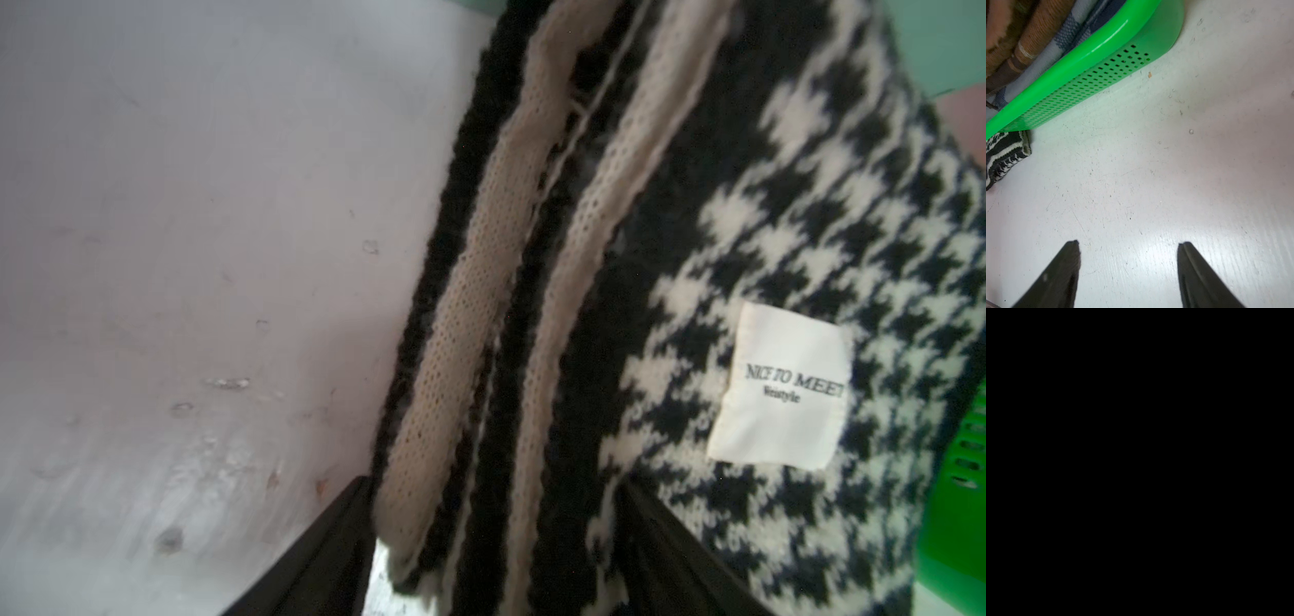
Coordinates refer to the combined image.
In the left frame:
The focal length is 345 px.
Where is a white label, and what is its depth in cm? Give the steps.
Position in the image: (779, 384)
Edges: (768, 464), (805, 317)
Size in the image = sqrt((805 - 768)^2 + (464 - 317)^2) = 152 px
Real size ≈ 4.0 cm
Distance from the camera = focal length * real size / size in the image = 345 * 4.0 / 152 = 9.1 cm
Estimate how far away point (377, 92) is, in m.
0.098
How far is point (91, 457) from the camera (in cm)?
8.0
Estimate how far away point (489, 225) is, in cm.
8.7
